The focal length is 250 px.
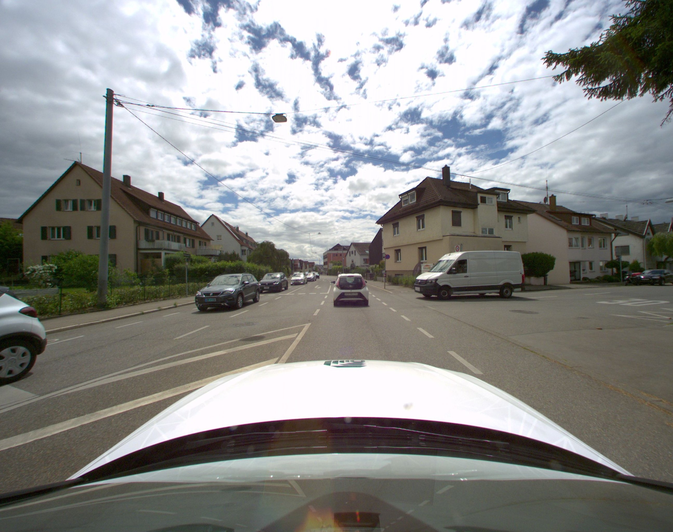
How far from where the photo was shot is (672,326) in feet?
20.6

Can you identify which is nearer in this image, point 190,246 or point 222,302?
point 222,302

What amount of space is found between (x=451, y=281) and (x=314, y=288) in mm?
13021

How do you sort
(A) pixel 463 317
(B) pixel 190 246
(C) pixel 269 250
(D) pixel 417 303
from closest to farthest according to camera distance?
(A) pixel 463 317 < (D) pixel 417 303 < (B) pixel 190 246 < (C) pixel 269 250

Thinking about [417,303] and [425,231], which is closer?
[417,303]

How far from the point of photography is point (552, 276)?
28.5 metres

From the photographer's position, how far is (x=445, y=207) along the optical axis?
69.3 ft

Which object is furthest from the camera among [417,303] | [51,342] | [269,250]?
[269,250]

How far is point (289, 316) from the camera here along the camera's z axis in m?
8.40

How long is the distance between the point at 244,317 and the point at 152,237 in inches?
1094

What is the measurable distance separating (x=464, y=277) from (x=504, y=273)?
233 centimetres

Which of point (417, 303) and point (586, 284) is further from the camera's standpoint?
point (586, 284)

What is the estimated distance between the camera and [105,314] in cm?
961

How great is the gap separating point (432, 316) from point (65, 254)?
3032 cm

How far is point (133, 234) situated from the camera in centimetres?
2566

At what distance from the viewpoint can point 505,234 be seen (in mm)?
23903

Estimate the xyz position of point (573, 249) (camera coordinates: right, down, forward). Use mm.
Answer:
(25242, -1636, 27339)

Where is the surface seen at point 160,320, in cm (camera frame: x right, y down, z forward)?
(-597, 184, 831)

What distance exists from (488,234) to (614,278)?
59.2 feet

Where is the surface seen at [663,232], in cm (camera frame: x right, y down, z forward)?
(4860, -480, 3803)

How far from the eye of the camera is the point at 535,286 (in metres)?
21.6

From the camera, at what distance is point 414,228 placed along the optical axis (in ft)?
79.2

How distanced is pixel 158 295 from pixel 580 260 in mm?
38015
